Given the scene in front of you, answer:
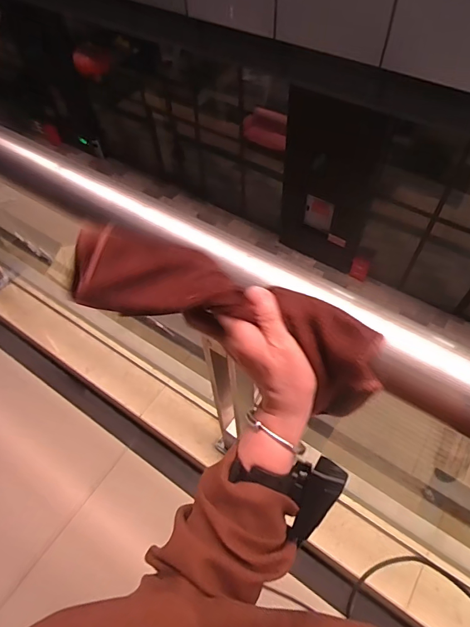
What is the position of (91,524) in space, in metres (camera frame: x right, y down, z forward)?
(-0.444, 0.652, 1.279)

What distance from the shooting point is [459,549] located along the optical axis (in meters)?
1.043

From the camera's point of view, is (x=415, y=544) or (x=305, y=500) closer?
(x=305, y=500)

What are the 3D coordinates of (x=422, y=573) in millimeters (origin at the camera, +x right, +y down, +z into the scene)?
(460, 636, 1013)

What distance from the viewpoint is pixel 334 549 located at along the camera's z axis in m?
1.059

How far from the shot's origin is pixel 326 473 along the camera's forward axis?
0.362m

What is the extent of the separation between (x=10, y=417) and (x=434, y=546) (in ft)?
3.484

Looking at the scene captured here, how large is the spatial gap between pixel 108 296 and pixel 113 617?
0.223m

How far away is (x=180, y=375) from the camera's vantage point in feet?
4.468

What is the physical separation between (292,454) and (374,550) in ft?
2.958

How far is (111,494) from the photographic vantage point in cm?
131.0

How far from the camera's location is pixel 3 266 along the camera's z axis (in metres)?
1.562

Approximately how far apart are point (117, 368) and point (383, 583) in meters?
0.953

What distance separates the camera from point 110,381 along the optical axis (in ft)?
4.321

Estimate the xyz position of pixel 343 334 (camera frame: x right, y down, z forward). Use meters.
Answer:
(0.083, 0.016, 0.316)

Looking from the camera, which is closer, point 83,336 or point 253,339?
point 253,339

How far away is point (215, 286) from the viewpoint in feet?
1.083

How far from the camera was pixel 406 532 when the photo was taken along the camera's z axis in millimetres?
1053

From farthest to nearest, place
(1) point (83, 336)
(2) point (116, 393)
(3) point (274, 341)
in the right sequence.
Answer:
(1) point (83, 336)
(2) point (116, 393)
(3) point (274, 341)

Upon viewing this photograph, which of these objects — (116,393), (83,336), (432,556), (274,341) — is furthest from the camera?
(83,336)

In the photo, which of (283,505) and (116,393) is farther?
(116,393)

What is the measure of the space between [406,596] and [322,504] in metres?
0.877

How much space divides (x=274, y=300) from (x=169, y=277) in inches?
3.52
